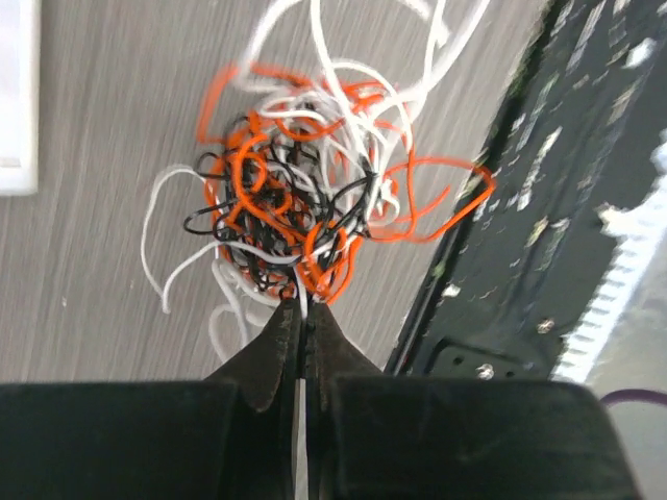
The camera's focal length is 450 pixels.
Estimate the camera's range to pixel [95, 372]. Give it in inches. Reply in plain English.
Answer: The distance between the lens and pixel [95, 372] is 12 inches.
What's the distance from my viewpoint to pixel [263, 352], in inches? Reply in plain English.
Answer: The distance between the lens and pixel [263, 352] is 4 inches.
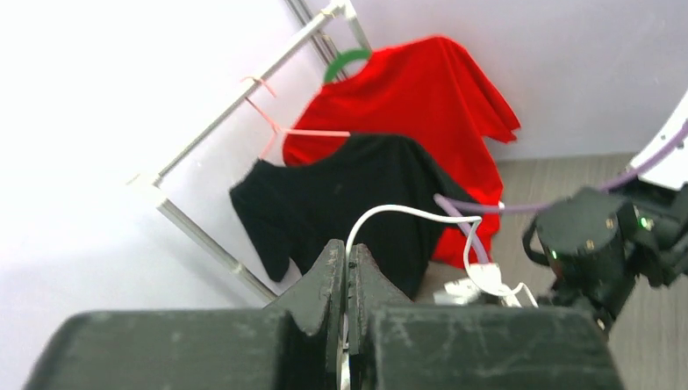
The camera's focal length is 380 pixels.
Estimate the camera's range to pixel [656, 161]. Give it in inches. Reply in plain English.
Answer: The distance between the lens and pixel [656, 161] is 13 inches.
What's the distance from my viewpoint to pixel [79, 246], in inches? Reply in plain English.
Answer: The distance between the lens and pixel [79, 246] is 23 inches.
